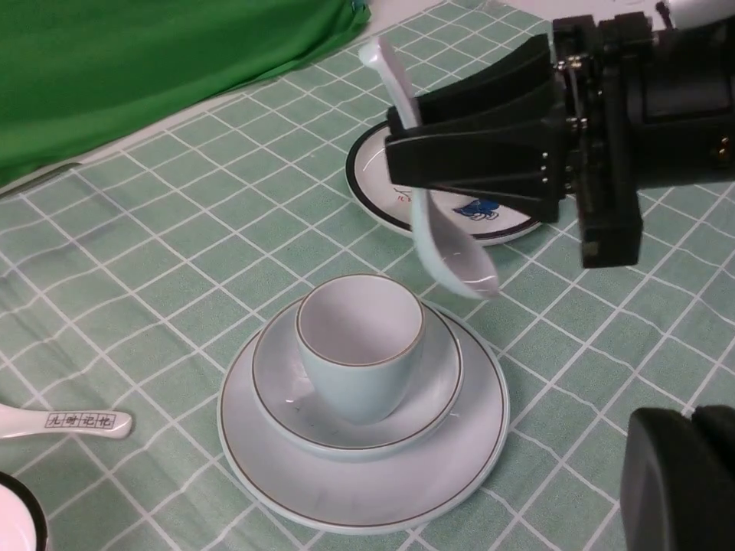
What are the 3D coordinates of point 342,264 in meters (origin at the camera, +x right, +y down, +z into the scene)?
(-0.020, -0.009, 0.551)

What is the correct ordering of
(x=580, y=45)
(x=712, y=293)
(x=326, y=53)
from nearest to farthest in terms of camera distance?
(x=580, y=45) < (x=712, y=293) < (x=326, y=53)

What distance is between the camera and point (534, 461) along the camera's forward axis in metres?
0.422

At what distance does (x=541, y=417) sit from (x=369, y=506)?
13.1cm

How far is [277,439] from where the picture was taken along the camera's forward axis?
42.0 cm

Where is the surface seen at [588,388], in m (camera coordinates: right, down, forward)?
(0.151, 0.077, 0.464)

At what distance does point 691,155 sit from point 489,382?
0.235 meters

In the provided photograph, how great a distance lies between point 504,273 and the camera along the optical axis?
21.45 inches

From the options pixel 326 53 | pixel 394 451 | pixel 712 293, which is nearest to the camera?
pixel 394 451

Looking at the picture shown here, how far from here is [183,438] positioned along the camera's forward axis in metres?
0.434

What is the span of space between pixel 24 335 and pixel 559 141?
0.402 m

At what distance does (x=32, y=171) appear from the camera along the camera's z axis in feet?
2.041

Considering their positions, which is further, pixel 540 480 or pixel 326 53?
pixel 326 53

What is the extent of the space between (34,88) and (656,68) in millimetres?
528

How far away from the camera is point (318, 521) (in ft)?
1.235

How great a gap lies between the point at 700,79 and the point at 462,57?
597 millimetres

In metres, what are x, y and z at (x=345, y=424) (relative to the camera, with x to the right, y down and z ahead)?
(-0.013, 0.092, 0.426)

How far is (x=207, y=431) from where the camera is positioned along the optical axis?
1.438 feet

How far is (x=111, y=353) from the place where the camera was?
483 millimetres

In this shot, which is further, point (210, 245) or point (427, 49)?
point (427, 49)

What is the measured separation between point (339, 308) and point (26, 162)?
0.362 meters

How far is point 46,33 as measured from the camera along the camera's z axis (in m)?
0.584
